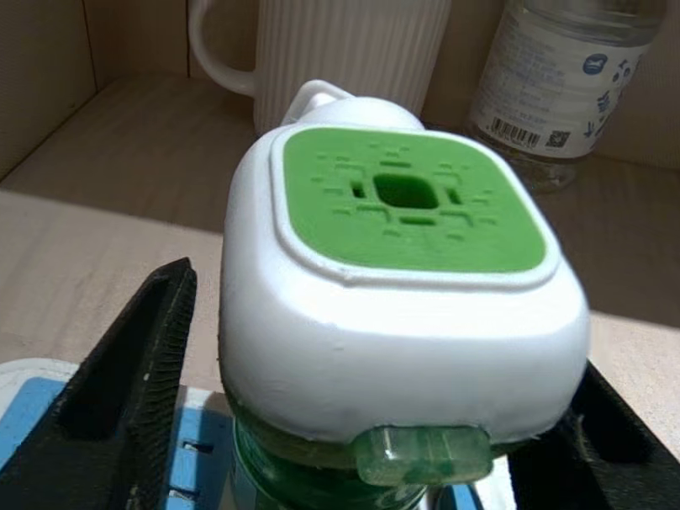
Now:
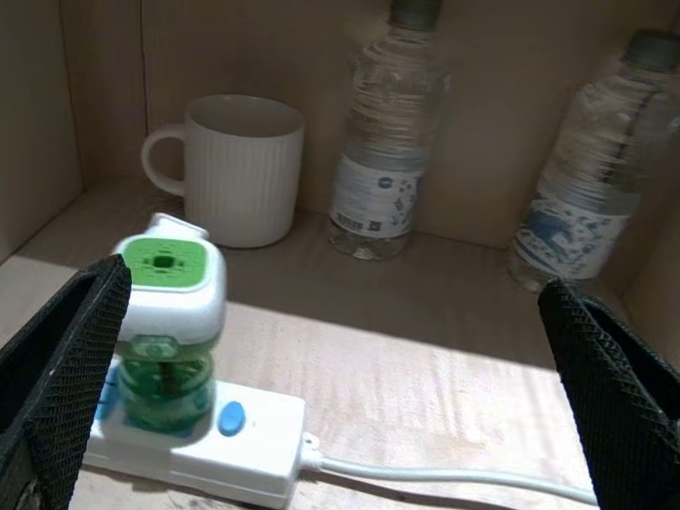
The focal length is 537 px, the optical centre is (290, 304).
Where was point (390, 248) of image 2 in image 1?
[561, 176]
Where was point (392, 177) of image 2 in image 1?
[609, 54]
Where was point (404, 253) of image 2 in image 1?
[573, 183]
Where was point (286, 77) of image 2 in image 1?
out of view
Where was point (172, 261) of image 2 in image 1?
[428, 190]
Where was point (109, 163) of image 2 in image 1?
[129, 53]
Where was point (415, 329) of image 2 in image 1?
[641, 303]
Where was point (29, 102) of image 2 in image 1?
out of view
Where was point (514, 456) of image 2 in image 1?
out of view
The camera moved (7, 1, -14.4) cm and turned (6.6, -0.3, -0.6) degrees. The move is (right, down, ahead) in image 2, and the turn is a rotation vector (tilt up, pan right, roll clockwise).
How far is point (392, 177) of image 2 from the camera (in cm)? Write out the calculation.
Match in image 1: (609, 54)
Lens distortion: small
Without the rotation = (609, 54) rotated by (-6.6, 0.3, 0.6) degrees = (601, 128)
Shift in x = 601 - 392 = 209 px
Pixels from centre = 601 - 290 = 311 px
Depth = (focal length * move right - pixels from centre * move ahead) / shift = (537 * 7 - 311 * (-14.4)) / 209 = (3759 - (-4478.4)) / 209 = 8237.4 / 209 = 39.4 cm
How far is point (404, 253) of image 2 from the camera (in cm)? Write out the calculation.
Match in image 1: (573, 183)
Lens distortion: small
Without the rotation = (573, 183) rotated by (-6.6, 0.3, 0.6) degrees = (572, 249)
Shift in x = 572 - 404 = 168 px
Pixels from centre = 572 - 290 = 282 px
Depth = (focal length * move right - pixels from centre * move ahead) / shift = (537 * 7 - 282 * (-14.4)) / 168 = (3759 - (-4060.8)) / 168 = 7819.8 / 168 = 46.5 cm
